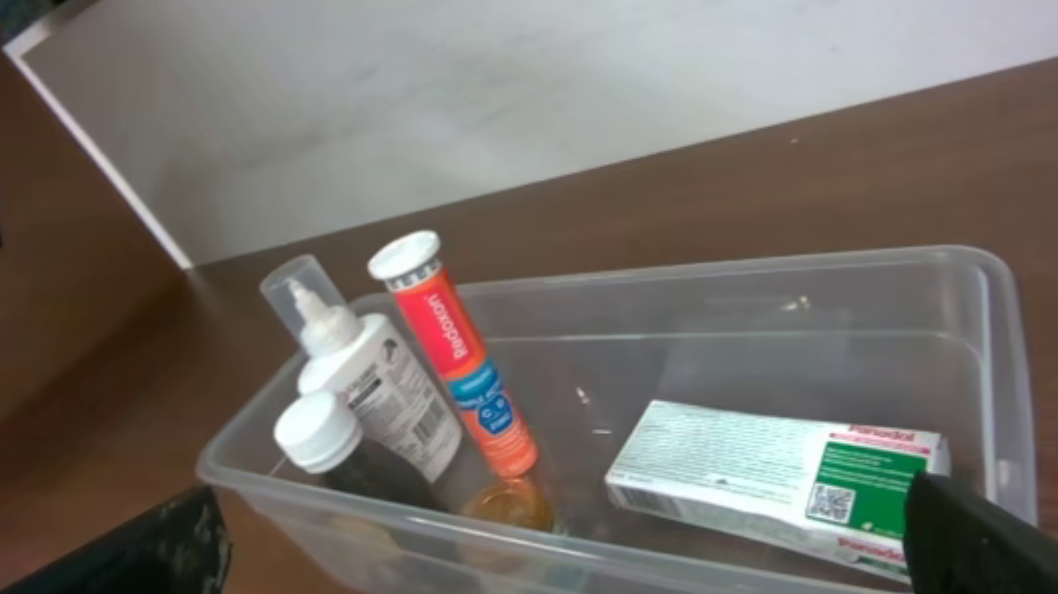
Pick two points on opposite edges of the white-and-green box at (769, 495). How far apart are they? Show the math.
Physical size: about 5.0 cm
Edge pixels: (758, 540), (791, 418)
Apparent size = sqrt((791 - 758)^2 + (540 - 418)^2) = 126 px
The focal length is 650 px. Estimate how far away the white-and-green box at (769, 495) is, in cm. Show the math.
Depth = focal length * physical size / apparent size = 650 * 5.0 / 126 = 25.8 cm
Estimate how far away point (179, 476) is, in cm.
50.0
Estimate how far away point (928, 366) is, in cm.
24.0
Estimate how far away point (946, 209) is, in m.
0.394
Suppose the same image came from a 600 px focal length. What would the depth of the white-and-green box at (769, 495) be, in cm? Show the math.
Depth = focal length * physical size / apparent size = 600 * 5.0 / 126 = 23.8 cm
